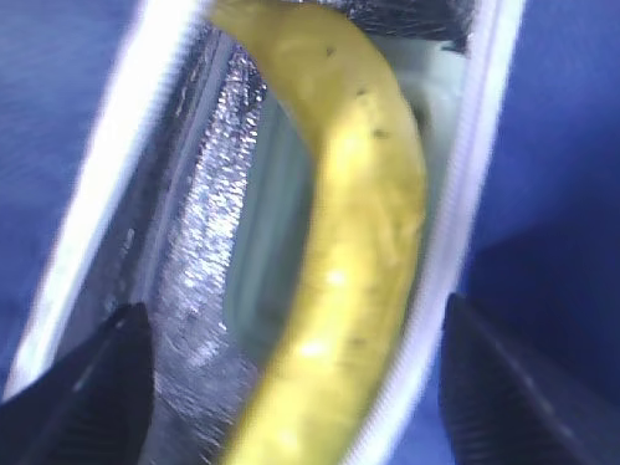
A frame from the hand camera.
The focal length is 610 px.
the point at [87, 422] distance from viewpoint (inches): 3.4
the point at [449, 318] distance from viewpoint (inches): 4.5
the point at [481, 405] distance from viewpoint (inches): 3.9
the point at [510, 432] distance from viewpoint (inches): 3.5
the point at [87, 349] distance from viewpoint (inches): 3.8
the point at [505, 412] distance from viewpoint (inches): 3.5
